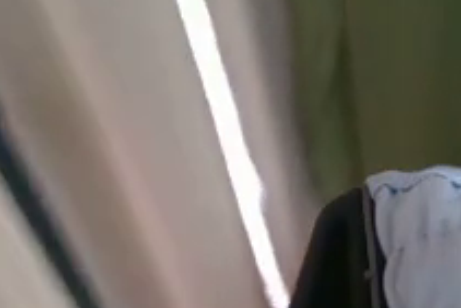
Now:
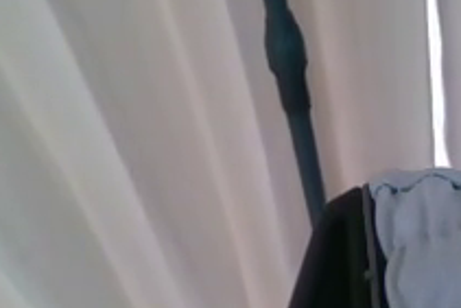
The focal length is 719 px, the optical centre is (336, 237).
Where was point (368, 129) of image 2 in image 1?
[149, 149]
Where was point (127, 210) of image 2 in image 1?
out of view
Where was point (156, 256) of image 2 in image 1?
out of view
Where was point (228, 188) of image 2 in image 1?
out of view
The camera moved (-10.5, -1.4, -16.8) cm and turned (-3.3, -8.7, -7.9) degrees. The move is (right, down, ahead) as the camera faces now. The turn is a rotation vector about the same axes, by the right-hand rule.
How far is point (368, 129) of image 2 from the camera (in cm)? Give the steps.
In image 1: (149, 149)
Lens distortion: small
Without the rotation = (149, 149) rotated by (3.3, 8.7, 7.9) degrees = (277, 92)
Shift in x = 277 - 368 = -91 px
Pixels from centre = 277 - 336 = -59 px
Depth = (focal length * move right - pixels from centre * move ahead) / shift = (719 * (-10.5) - (-59) * (-16.8)) / (-91) = (-7549.5 - 991.2) / (-91) = -8540.7 / (-91) = 93.9 cm
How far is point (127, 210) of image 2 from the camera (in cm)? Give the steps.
In image 1: out of view, so can't triangulate
Depth ~ 95.2 cm
